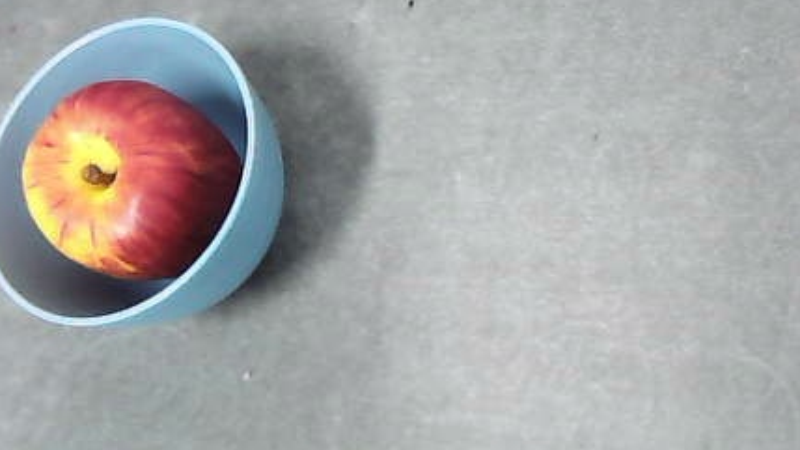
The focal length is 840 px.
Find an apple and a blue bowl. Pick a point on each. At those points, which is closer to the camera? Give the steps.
Apple: pixel (131, 174), depth ≈ 30.1 cm
Blue bowl: pixel (178, 56), depth ≈ 33.2 cm
Comparison: 30.1 < 33.2
Answer: apple
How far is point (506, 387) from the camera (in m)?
0.311
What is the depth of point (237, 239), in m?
0.302
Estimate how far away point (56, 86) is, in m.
0.337
